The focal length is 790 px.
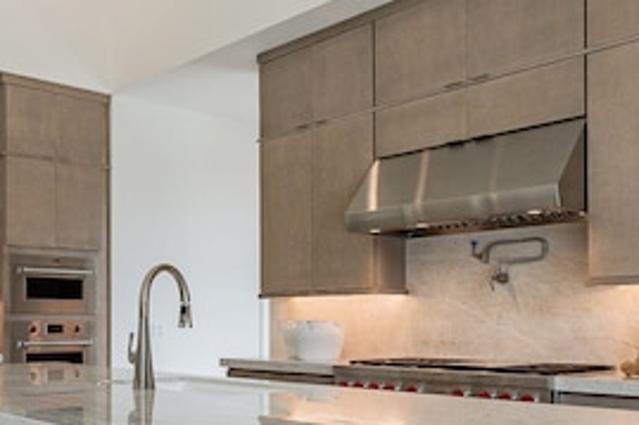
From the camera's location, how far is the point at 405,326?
4661 mm

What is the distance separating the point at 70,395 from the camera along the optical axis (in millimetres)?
1967

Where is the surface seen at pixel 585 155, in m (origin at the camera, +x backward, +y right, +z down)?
(-3.74, 1.13, -0.23)

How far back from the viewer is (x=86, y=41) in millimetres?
5798

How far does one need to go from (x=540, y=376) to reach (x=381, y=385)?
821mm

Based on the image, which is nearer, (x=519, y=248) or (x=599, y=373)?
(x=599, y=373)

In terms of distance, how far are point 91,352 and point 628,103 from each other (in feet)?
12.3

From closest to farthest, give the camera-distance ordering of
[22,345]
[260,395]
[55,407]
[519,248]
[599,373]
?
[55,407], [260,395], [599,373], [519,248], [22,345]

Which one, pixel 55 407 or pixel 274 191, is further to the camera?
pixel 274 191

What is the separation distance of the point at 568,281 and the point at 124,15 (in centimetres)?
363

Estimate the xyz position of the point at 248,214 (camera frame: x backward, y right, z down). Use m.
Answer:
(-6.78, -0.62, 0.03)

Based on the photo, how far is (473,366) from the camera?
3780 millimetres

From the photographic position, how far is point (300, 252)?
15.8 feet

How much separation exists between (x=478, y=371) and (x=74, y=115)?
11.7ft

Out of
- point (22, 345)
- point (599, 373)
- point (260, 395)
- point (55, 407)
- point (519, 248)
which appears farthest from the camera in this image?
point (22, 345)

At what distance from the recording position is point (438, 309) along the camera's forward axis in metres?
4.52

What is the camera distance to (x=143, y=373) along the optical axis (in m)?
2.26

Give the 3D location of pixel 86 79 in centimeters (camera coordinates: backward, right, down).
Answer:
(-576, -171, -97)

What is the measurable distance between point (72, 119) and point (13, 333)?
162 cm

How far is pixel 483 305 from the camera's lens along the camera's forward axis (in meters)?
4.34

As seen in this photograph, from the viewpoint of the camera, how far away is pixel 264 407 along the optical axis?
1.78 m

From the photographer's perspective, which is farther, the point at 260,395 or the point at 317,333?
the point at 317,333

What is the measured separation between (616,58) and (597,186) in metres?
0.53
